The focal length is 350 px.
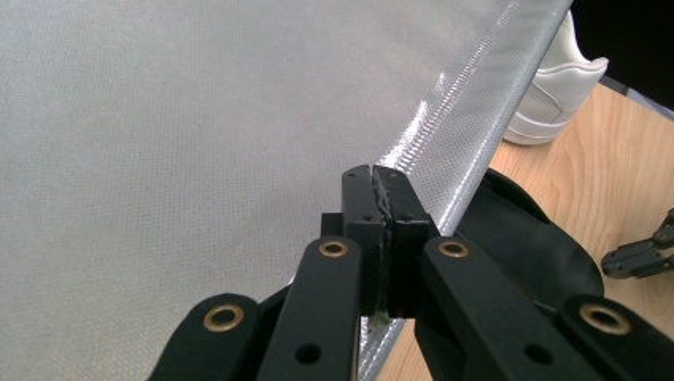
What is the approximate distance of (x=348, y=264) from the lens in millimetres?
68

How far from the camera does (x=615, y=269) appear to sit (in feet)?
0.936

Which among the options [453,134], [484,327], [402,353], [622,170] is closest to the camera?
[484,327]

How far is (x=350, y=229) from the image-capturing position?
3.09 inches

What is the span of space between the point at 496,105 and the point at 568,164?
0.328 meters

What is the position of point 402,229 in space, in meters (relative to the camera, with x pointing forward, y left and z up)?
(0.078, -0.015, -0.009)

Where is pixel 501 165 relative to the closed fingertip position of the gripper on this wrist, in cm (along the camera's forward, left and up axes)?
(26.1, -17.0, 3.3)

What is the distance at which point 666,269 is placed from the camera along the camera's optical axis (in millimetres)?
273

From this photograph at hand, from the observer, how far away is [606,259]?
0.296 metres

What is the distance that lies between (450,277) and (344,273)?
20mm

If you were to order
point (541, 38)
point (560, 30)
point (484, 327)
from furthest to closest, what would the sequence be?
point (560, 30), point (541, 38), point (484, 327)

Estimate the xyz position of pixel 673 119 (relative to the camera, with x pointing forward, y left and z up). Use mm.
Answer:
(445, -440, 91)

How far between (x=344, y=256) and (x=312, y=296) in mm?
13

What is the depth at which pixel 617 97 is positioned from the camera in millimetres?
450

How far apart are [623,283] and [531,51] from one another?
29.9 centimetres

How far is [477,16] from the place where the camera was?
0.178 m

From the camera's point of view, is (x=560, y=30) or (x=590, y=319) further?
(x=560, y=30)

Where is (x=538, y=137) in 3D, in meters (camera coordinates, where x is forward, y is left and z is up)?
(0.368, -0.218, 0.056)

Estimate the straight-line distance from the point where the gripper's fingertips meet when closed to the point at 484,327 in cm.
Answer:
6.4

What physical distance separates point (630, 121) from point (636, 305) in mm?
244

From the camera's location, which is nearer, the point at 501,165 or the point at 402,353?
the point at 402,353

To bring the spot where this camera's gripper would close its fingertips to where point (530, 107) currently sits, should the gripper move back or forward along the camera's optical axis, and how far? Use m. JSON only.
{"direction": "forward", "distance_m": 0.233}

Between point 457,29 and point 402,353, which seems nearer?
point 457,29

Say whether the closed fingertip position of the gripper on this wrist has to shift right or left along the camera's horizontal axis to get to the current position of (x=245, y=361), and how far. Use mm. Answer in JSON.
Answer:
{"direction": "left", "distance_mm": 24}

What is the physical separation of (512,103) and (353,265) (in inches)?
4.26

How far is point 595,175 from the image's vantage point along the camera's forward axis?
1.261 feet

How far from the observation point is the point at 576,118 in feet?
1.387
